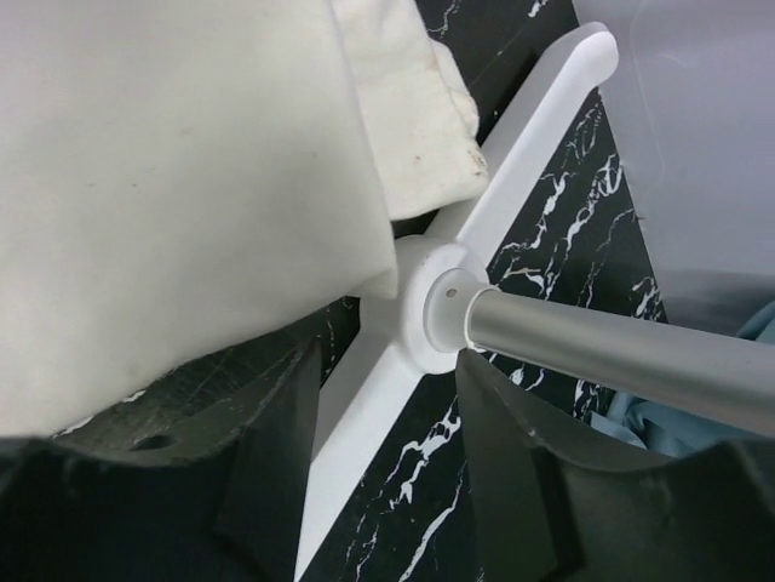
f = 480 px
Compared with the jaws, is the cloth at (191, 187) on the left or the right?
left
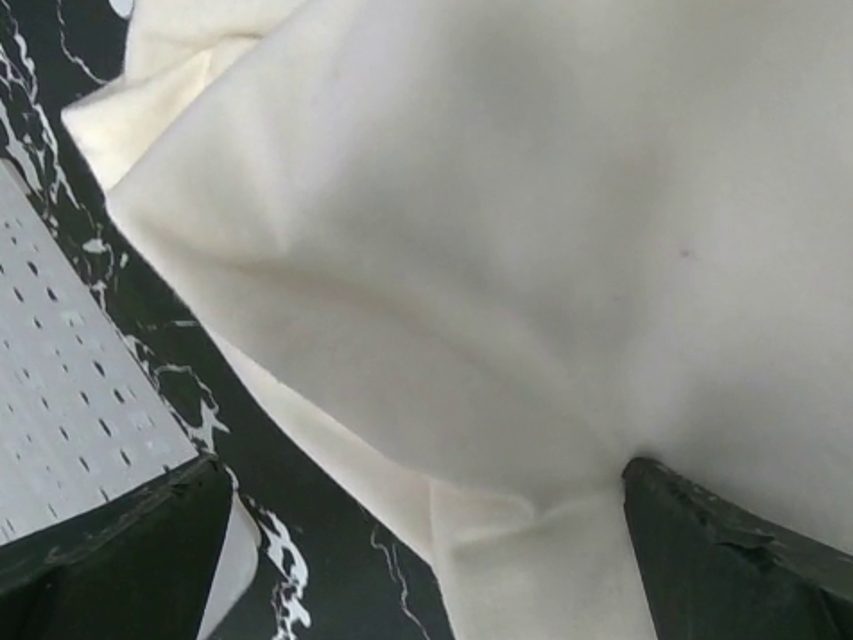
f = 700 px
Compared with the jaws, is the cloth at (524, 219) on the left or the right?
right
